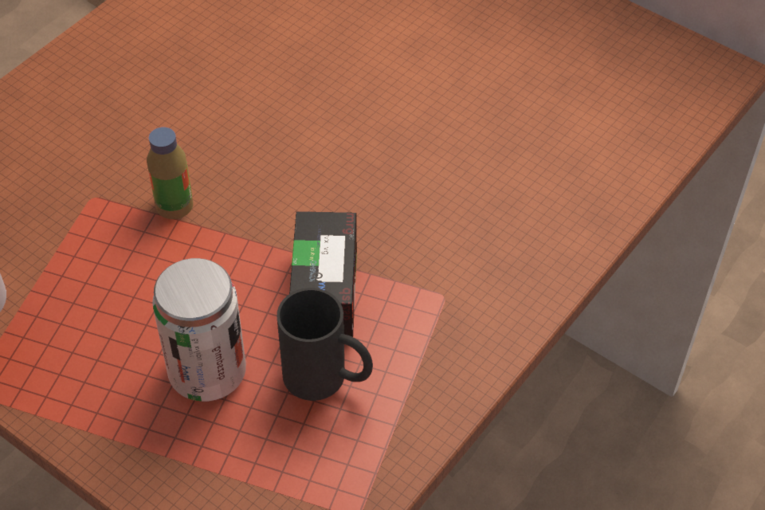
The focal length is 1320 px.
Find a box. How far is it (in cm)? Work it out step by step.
Location: (327, 257)
Opposite edges: (291, 272), (355, 274)
Size in pixels = √((355 − 291)² + (274 − 272)²) = 64 px
Physical size ≈ 7.0 cm
Distance from the camera = focal length × physical size / size in pixels = 1320 × 7.0 / 64 = 144.4 cm
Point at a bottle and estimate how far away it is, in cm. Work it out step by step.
Location: (169, 174)
Opposite edges: (150, 176), (187, 169)
Size in pixels = √((187 − 150)² + (176 − 169)²) = 38 px
Physical size ≈ 4.3 cm
Distance from the camera = focal length × physical size / size in pixels = 1320 × 4.3 / 38 = 149.4 cm
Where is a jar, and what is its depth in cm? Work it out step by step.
Location: (199, 329)
Opposite edges: (159, 336), (240, 322)
Size in pixels = √((240 − 159)² + (336 − 322)²) = 82 px
Physical size ≈ 8.2 cm
Distance from the camera = focal length × physical size / size in pixels = 1320 × 8.2 / 82 = 132.0 cm
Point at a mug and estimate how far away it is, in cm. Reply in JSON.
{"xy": [319, 357], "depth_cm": 133.7}
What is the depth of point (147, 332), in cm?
145.2
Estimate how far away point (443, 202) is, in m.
1.573
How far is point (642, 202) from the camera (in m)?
1.575
